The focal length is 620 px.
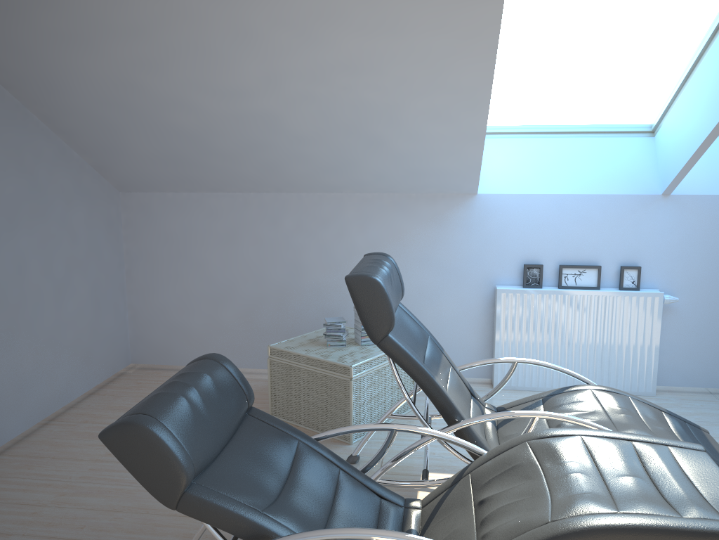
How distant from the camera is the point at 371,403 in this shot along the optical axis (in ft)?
13.2

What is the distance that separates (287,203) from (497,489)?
319cm

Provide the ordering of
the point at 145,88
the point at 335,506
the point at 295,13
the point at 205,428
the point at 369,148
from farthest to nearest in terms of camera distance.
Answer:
the point at 369,148 → the point at 145,88 → the point at 295,13 → the point at 335,506 → the point at 205,428

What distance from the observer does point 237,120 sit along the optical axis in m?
3.94

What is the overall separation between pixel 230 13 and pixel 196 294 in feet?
8.85

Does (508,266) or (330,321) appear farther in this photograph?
(508,266)

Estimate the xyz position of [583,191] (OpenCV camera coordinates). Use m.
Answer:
(1.67, -0.58, 4.64)

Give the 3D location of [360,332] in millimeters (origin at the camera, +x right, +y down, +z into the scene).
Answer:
(7, 422, 4233)

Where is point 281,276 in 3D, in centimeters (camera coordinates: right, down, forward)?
(-63, 5, 505)

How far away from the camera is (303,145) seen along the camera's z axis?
4198 millimetres

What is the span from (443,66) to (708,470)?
2240 mm

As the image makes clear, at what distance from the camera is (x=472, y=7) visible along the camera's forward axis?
2.87 metres

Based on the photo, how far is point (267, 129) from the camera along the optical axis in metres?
4.02

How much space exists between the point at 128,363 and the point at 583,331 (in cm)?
372

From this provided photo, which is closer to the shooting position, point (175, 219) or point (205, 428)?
point (205, 428)

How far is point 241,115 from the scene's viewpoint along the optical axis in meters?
3.88

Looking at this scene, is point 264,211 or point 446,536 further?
point 264,211

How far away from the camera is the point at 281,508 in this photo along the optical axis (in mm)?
2099

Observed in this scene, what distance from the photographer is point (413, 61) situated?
327 centimetres

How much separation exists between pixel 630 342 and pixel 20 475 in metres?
4.14

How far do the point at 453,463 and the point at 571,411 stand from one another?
0.84 metres

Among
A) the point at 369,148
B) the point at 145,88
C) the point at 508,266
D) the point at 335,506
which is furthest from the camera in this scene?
the point at 508,266

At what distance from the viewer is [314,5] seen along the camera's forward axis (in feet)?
9.59
